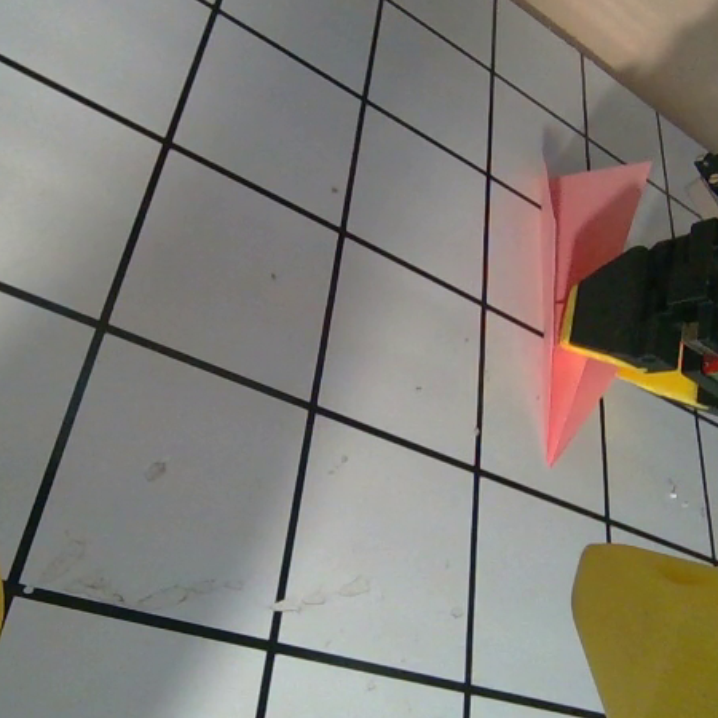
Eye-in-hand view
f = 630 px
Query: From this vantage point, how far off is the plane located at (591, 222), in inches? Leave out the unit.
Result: 15.4
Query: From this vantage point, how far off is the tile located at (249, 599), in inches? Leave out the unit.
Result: 9.6
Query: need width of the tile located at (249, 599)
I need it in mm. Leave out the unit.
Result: 93
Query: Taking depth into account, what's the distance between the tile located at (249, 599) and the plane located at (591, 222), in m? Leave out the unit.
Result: 0.307
